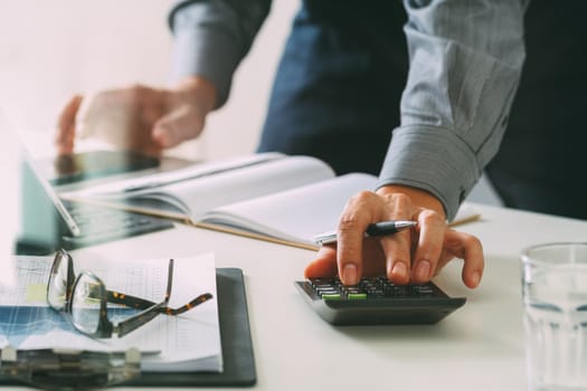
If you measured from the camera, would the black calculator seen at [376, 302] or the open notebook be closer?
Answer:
black calculator
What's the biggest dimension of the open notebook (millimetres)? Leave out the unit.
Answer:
425
